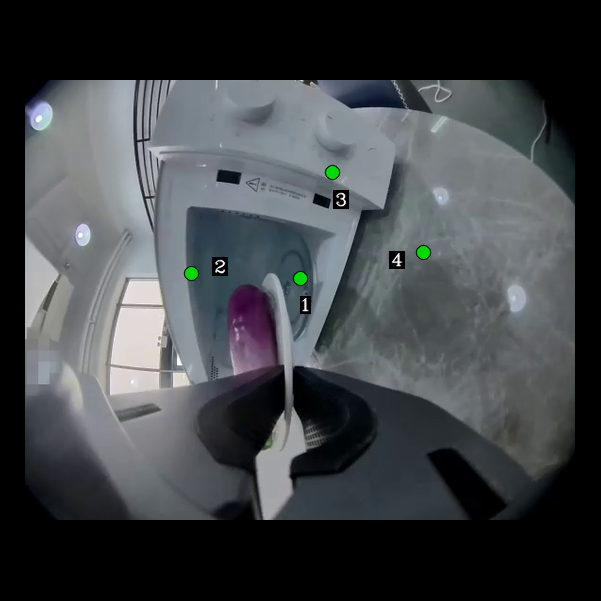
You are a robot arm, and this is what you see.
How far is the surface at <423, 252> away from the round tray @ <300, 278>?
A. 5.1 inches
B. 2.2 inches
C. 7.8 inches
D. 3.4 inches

C. 7.8 inches

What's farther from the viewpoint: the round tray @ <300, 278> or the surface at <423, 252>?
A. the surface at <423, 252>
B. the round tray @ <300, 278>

B. the round tray @ <300, 278>

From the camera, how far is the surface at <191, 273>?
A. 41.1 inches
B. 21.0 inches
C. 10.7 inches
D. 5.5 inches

D. 5.5 inches

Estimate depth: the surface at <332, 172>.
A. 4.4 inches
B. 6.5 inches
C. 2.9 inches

A. 4.4 inches

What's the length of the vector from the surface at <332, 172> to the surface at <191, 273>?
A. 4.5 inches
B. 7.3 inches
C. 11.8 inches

B. 7.3 inches

